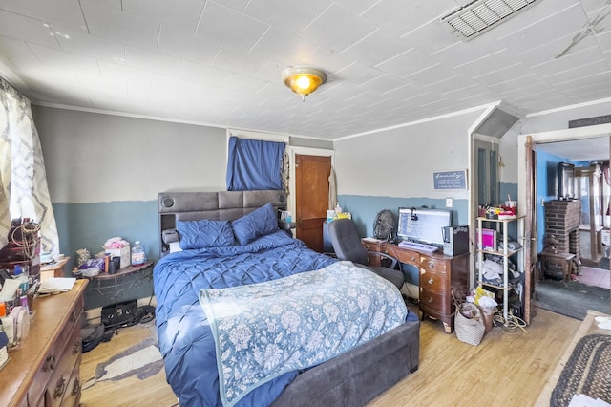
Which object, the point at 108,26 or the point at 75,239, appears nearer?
the point at 108,26

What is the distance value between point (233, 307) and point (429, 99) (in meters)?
2.70

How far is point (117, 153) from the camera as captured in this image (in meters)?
3.32

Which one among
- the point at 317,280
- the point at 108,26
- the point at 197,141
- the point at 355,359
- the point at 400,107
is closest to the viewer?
the point at 108,26

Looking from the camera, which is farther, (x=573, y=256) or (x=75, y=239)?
(x=573, y=256)

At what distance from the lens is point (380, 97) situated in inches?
109

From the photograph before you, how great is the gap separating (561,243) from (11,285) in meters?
6.57

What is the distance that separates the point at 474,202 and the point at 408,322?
5.99 feet

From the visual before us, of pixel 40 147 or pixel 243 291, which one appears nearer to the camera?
pixel 243 291

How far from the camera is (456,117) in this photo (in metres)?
3.31

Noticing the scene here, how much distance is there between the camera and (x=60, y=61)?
6.49 ft

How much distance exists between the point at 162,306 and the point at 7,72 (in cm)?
217

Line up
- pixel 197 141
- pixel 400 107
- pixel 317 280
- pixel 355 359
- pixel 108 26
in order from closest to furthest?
pixel 108 26, pixel 355 359, pixel 317 280, pixel 400 107, pixel 197 141

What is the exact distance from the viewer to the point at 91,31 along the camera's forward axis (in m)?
1.59

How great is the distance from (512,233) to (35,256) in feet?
15.3

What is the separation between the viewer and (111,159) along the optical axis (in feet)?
10.8

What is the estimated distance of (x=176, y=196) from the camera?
11.7 feet

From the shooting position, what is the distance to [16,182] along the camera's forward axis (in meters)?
2.46

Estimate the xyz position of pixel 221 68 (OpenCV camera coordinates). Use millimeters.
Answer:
(-639, -1033, 2096)

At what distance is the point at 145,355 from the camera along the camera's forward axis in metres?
2.55

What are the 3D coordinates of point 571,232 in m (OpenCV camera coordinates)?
(4.76, 0.52, 4.90)

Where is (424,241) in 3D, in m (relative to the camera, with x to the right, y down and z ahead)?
(1.53, 0.49, 3.53)

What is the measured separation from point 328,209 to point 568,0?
4.01 m
